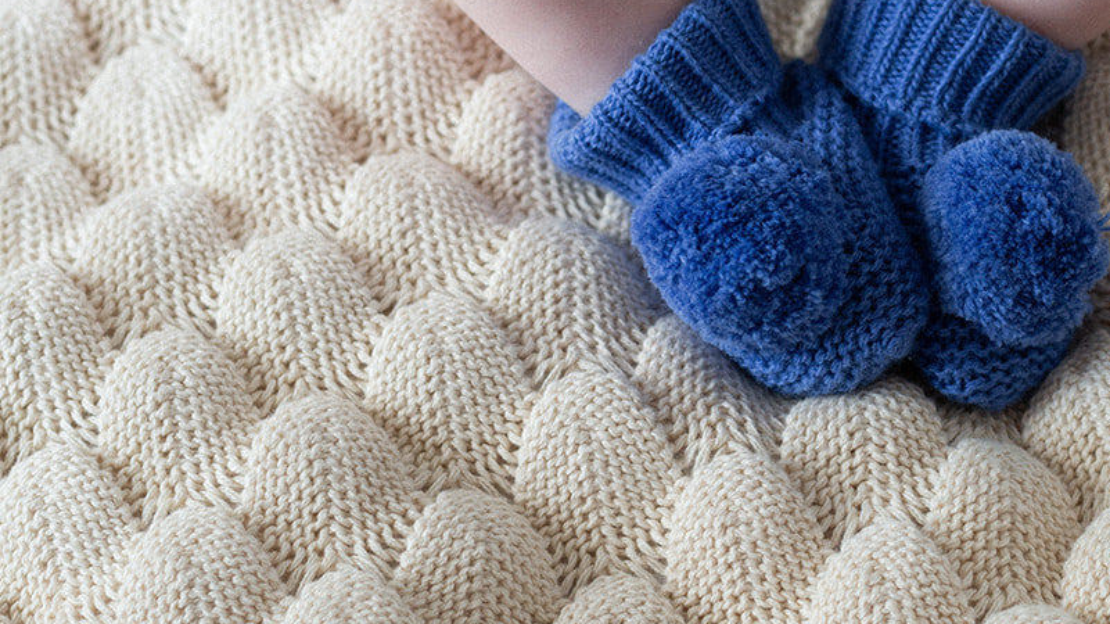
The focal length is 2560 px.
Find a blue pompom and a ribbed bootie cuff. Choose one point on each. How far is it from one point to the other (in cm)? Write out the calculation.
Blue pompom: pixel (747, 246), depth ≈ 50.2 cm
Ribbed bootie cuff: pixel (938, 49), depth ≈ 53.7 cm
Difference in the image plane ≈ 5.6 cm
Depth difference = 53.7 - 50.2 = 3.5 cm
Straight-line distance = √(difference in the image plane² + depth difference²) = √(5.6² + 3.5²) = 6.6 cm
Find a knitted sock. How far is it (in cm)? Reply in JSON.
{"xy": [972, 171], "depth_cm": 51.8}
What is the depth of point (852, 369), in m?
0.514
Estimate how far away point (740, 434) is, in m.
0.513
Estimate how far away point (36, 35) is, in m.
0.580
